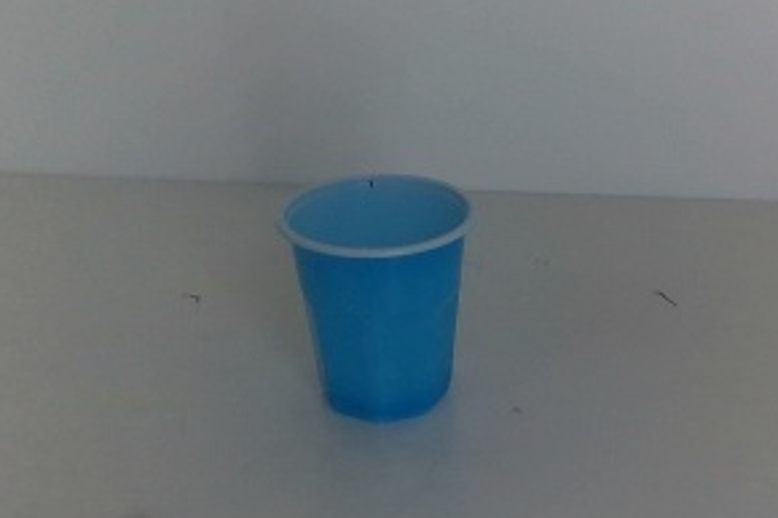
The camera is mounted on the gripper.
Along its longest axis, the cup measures 9.2 centimetres.
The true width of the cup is 5.5 centimetres.
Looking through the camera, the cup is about 41.4 centimetres away.
